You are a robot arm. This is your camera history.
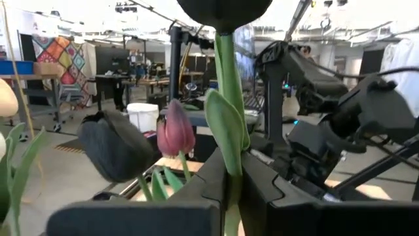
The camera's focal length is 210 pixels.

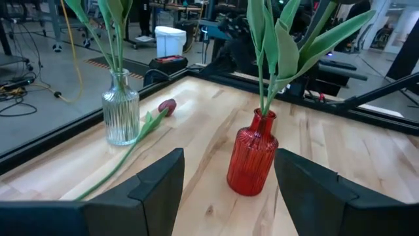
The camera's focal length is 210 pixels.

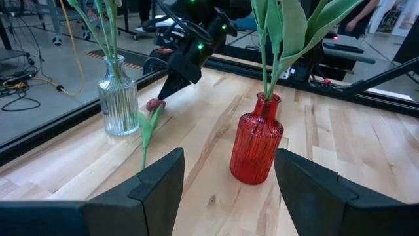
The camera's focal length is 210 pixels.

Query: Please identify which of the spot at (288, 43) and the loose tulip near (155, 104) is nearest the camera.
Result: the spot at (288, 43)
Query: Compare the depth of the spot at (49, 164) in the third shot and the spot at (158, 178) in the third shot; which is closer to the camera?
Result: the spot at (158, 178) in the third shot
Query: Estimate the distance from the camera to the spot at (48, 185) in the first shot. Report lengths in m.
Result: about 2.13 metres
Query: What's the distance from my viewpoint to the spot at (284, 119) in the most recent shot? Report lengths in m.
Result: about 0.48 metres
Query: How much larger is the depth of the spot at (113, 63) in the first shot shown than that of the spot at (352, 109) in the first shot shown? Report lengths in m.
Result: about 4.08 metres
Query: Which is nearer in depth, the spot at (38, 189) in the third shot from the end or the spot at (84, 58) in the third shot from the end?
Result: the spot at (38, 189) in the third shot from the end
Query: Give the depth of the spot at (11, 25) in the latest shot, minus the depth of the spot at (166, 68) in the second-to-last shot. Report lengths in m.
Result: 0.78 metres
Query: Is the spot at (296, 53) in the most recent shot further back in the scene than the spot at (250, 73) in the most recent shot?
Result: no
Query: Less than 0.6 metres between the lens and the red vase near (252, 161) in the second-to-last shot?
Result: yes
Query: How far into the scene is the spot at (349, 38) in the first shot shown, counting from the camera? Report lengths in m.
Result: about 4.84 metres
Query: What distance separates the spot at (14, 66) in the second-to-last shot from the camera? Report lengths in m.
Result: about 2.70 metres
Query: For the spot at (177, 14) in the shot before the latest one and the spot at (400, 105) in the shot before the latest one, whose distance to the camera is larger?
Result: the spot at (177, 14) in the shot before the latest one
